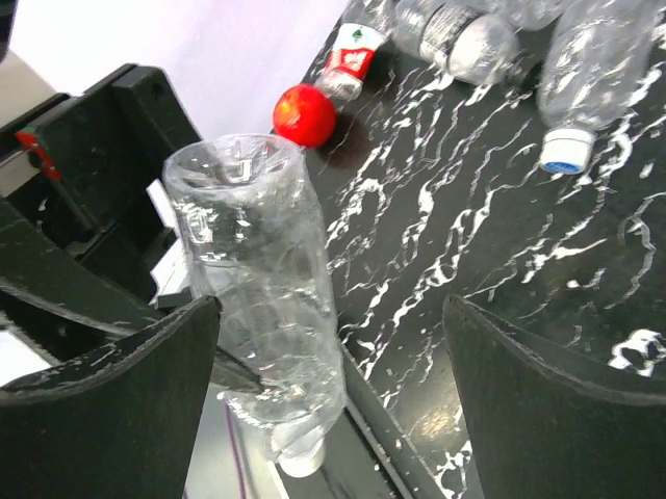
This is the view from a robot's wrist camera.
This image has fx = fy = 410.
[request] Cropping away the upper part of the picture bit by bit, which of the labelled bottle near (595, 67) or the white cap near (567, 146) is the last to remain?
[reply] the white cap
[request] Poking the labelled bottle near (595, 67) so it moves away from the image's vertical centre line: left or right side?
[reply] left
[request] A scanner reads this picture one horizontal line at a time, beginning with the top line. Which of the white cap near (567, 146) or the labelled bottle near (595, 67) does it reach first?
[reply] the labelled bottle
